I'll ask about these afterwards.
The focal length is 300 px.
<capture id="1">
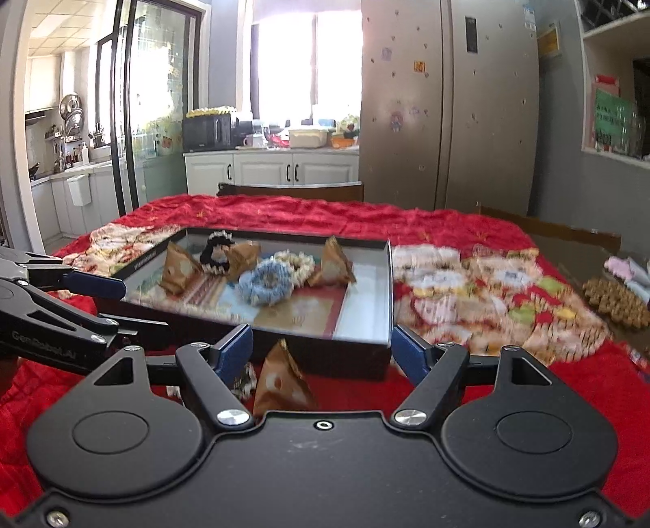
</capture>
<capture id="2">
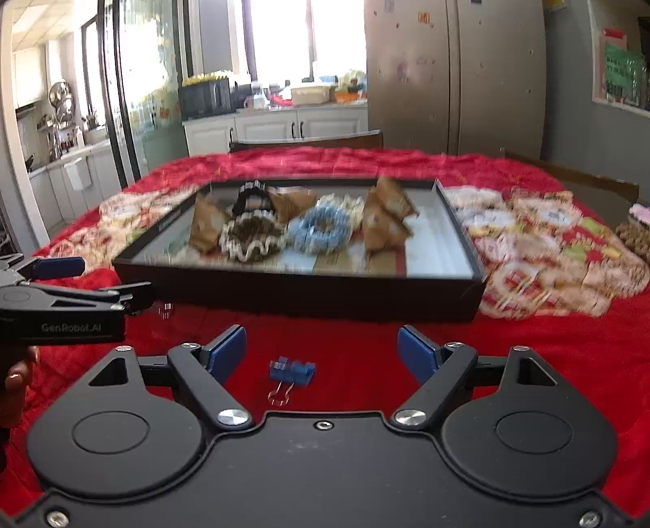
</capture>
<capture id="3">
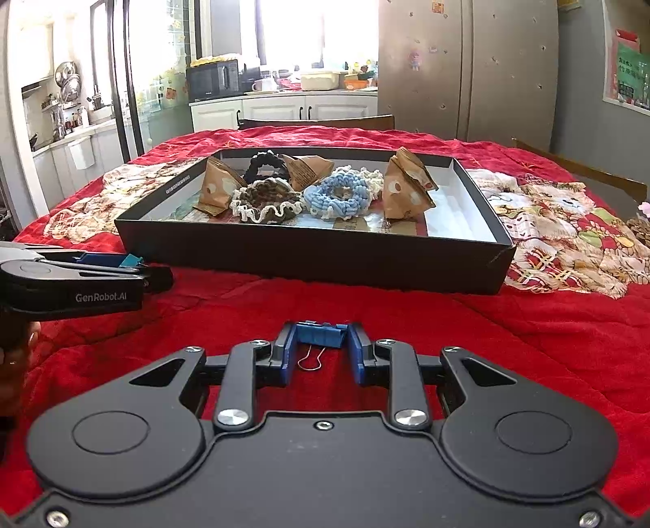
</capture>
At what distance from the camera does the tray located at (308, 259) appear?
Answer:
0.203 m
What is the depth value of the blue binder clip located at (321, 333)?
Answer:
0.146 m
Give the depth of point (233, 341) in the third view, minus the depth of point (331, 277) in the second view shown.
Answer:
-0.033 m
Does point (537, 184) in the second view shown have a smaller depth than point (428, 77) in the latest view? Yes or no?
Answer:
yes
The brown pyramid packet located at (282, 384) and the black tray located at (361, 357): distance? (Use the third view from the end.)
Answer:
0.064 m
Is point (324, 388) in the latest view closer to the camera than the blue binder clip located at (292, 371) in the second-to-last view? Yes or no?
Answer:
yes
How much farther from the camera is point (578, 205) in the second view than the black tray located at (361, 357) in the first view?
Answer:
0.136 m
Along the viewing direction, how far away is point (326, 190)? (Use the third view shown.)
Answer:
0.300 m
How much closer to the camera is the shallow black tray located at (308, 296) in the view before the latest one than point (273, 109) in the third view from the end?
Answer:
2.029 m
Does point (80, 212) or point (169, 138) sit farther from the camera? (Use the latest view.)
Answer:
point (169, 138)
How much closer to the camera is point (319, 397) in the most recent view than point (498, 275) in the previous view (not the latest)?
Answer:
0.112 m
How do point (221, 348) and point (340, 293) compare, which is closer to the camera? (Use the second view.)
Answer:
point (221, 348)
